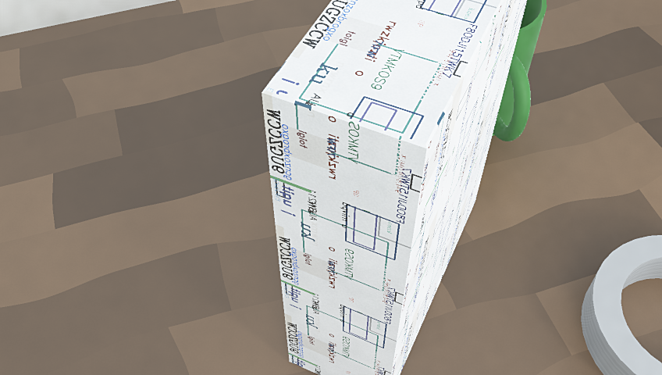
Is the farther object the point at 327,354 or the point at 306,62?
the point at 327,354

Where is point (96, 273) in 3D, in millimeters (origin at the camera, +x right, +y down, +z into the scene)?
(-144, 52, 440)

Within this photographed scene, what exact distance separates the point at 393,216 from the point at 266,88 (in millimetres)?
65

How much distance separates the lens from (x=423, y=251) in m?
0.308

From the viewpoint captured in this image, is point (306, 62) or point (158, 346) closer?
point (306, 62)

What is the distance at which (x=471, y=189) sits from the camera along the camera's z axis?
0.416 metres

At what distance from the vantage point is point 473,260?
446 mm

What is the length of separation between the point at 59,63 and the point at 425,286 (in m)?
0.355

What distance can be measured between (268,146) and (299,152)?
0.042 feet

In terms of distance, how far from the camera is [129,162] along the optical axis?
1.625 ft

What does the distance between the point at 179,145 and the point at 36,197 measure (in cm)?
10.0

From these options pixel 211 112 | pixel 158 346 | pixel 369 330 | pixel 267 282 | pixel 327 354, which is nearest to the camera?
pixel 369 330

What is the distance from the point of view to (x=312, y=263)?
31.0 cm

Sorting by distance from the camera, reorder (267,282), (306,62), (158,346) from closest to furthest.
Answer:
(306,62) < (158,346) < (267,282)

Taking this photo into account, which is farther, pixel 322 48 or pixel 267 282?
pixel 267 282

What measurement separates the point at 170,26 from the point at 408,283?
14.75 inches

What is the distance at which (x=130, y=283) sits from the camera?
43.5cm

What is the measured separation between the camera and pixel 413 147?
0.746ft

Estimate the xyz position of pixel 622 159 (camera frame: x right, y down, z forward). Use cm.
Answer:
(20.2, -1.9, 49.7)

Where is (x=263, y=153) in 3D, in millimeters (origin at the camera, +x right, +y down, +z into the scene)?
(-47, -24, 501)

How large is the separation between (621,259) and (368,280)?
0.634 feet

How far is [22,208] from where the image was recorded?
471 millimetres

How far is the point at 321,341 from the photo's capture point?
36.4 centimetres
